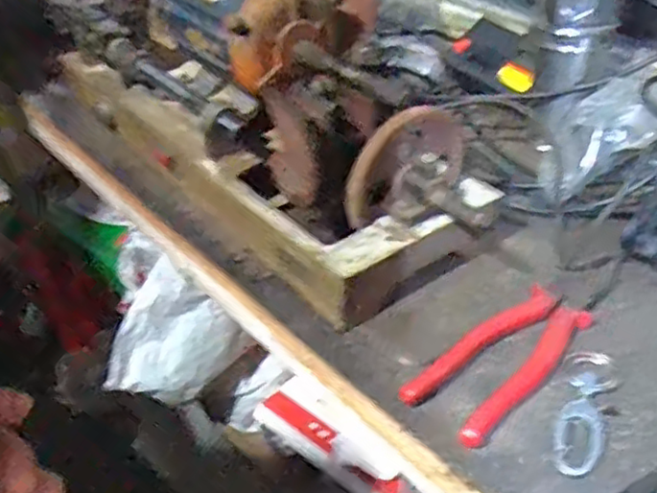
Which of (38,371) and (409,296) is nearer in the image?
(409,296)

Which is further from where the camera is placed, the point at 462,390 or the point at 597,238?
the point at 597,238

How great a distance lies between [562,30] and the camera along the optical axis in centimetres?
52.2

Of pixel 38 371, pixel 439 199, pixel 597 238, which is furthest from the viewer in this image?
pixel 38 371

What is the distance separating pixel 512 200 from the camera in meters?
0.514

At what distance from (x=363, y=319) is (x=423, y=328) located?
0.038m

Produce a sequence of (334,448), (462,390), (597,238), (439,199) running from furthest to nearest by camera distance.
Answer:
1. (334,448)
2. (597,238)
3. (439,199)
4. (462,390)

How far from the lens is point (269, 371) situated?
2.582 feet

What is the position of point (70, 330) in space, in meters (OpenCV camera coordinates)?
(-0.358, 0.117, 0.955)

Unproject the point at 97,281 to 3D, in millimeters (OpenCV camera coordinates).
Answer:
(-316, 49, 942)

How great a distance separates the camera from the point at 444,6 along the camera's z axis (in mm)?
711

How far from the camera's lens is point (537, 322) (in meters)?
0.412

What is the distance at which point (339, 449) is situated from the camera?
27.40 inches

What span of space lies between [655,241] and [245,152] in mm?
293

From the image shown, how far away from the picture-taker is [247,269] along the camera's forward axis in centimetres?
47.6

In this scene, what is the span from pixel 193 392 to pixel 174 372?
0.123ft

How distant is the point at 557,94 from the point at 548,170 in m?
0.079

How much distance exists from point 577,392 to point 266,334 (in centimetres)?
21.6

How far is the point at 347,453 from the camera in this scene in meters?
0.691

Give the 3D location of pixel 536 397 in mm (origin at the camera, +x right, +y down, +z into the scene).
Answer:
(118, 86, 374)

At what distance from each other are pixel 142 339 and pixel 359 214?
340 mm

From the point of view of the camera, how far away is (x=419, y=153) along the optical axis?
16.62 inches
